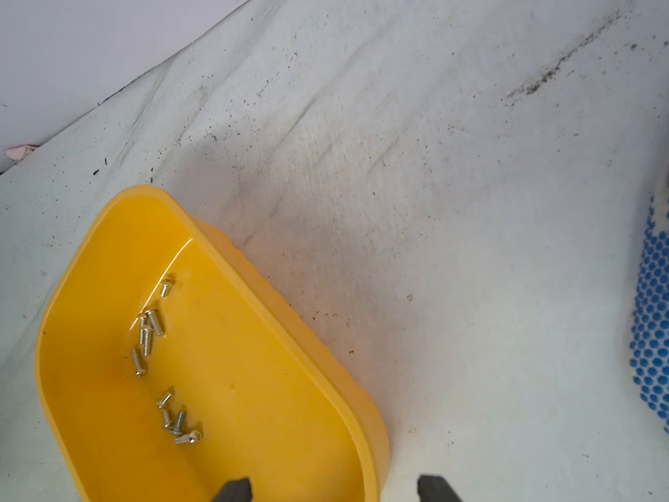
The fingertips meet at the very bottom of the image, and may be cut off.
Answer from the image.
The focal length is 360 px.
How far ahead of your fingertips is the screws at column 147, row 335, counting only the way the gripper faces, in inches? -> Looking down the gripper's axis, the fingertips are behind the screws at column 147, row 335 by 7.6 inches.
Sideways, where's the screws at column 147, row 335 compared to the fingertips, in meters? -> I need to move sideways to line up with the screws at column 147, row 335, and the move is 0.156 meters to the left.
